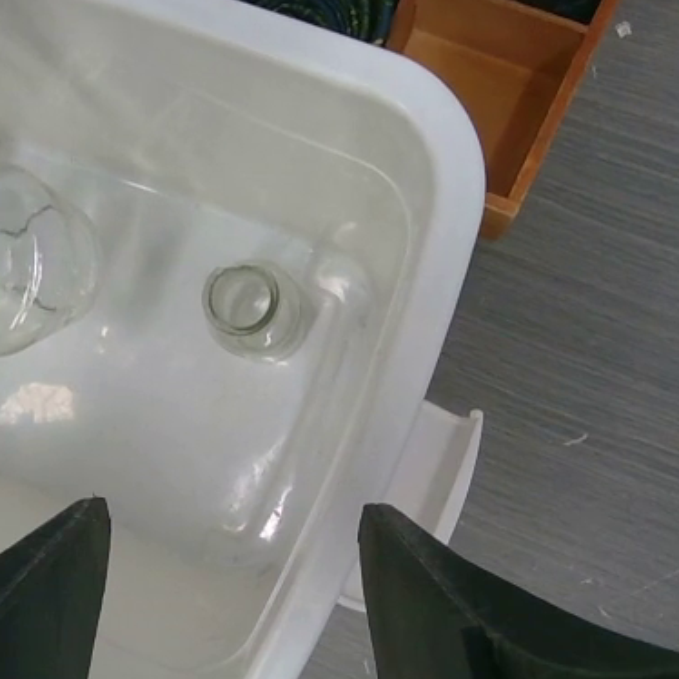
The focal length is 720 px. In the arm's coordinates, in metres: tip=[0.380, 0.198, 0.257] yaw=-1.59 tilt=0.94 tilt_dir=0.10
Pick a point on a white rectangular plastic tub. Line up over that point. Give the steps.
White rectangular plastic tub: pixel (189, 93)
Where the gripper would land: (307, 489)
Gap right in the image ≈ -0.033 m
Gap up in the image ≈ 0.146 m
Image right, in the arm's axes = (cos(yaw), sin(yaw)) = (cos(-1.59), sin(-1.59)) = (-0.019, -1.000)
Image up, in the arm's axes = (-sin(yaw), cos(yaw)) = (1.000, -0.019)
Move = gap right × image right + gap up × image up = -0.033 × (-0.019, -1.000) + 0.146 × (1.000, -0.019) = (0.147, 0.030) m
Target = tip + move = (0.380, 0.198) + (0.147, 0.030) = (0.527, 0.228) m
Distance to move = √(0.147² + 0.030²) = 0.150 m
Lined up to begin with (within 0.02 m)? 0.150 ≥ 0.02, so no
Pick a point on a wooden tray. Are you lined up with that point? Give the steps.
Wooden tray: pixel (512, 60)
Where the gripper would land: (307, 489)
Gap right in the image ≈ 0.108 m
Gap up in the image ≈ 0.219 m
Image right, in the arm's axes = (cos(yaw), sin(yaw)) = (cos(-1.59), sin(-1.59)) = (-0.019, -1.000)
Image up, in the arm's axes = (-sin(yaw), cos(yaw)) = (1.000, -0.019)
Move = gap right × image right + gap up × image up = 0.108 × (-0.019, -1.000) + 0.219 × (1.000, -0.019) = (0.217, -0.112) m
Target = tip + move = (0.380, 0.198) + (0.217, -0.112) = (0.597, 0.086) m
Distance to move = √(0.217² + (-0.112)²) = 0.244 m
Lined up (within 0.02 m)? 0.244 ≥ 0.02, so no
